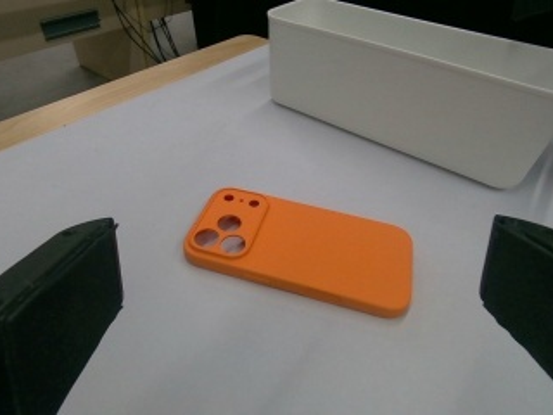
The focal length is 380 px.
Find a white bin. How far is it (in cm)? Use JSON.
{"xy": [464, 97], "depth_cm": 29.4}
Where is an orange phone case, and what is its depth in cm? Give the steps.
Pixel: (330, 255)
Endpoints: (196, 223), (411, 277)
Size in pixels = sqrt((411 - 196)**2 + (277 - 223)**2) = 222 px
True size ~ 14.8 cm
Depth = focal length * true size / size in pixels = 380 * 14.8 / 222 = 25.3 cm
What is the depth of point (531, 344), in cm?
7.6
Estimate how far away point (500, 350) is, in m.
0.217
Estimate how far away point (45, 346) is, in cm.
6.2
